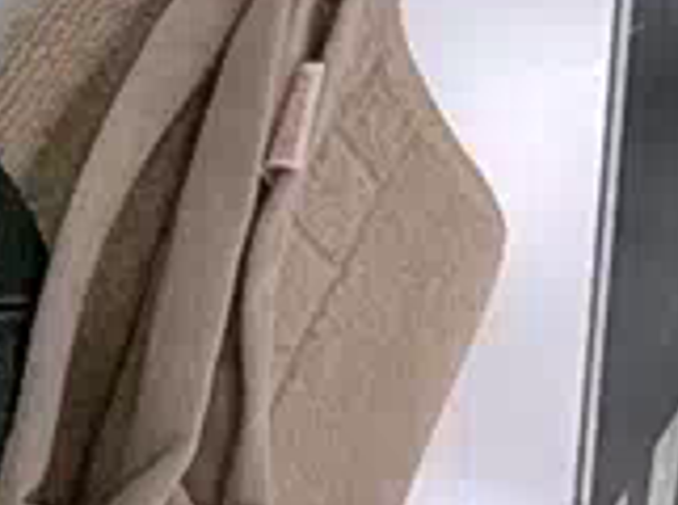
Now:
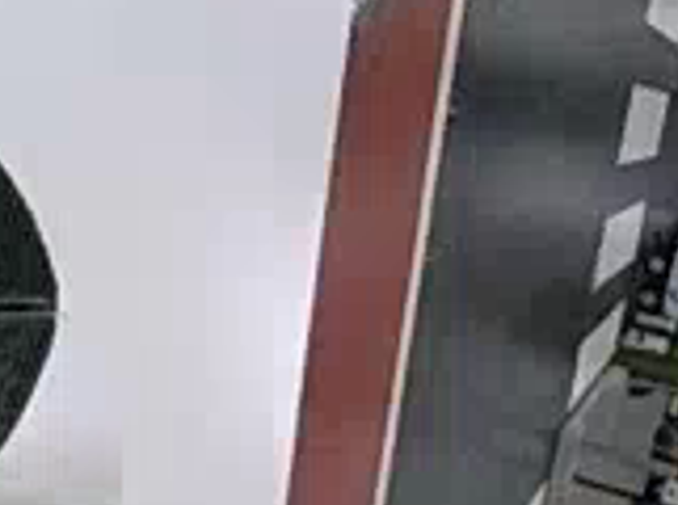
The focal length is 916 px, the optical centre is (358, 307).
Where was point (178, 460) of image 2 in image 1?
[507, 48]
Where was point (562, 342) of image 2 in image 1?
out of view
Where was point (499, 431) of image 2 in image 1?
out of view
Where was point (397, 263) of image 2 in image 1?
hidden
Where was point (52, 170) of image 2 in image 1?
out of view
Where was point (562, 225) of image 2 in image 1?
out of view
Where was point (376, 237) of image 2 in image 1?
hidden
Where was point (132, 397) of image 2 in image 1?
out of view
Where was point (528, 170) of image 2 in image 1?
out of view
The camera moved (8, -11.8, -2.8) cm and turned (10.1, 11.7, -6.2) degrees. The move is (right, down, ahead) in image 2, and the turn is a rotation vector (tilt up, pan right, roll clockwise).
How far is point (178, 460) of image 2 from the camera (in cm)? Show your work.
Same point in image 1: (507, 48)
Lens distortion: small
Corrected for the turn = (507, 48) rotated by (-10.1, -11.7, 6.2) degrees = (334, 225)
Disparity in y = 225 - 460 = -235 px
Pixels from centre = 225 - 307 = -82 px
Depth = (focal length * move down - pixels from centre * move ahead) / disparity = (916 * (-11.8) - (-82) * (-2.8)) / (-235) = (-10808.8 - 229.6) / (-235) = -11038.4 / (-235) = 47.0 cm
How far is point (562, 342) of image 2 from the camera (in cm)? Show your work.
Same point in image 1: out of view, so can't triangulate
Depth by eye: about 604.0 cm
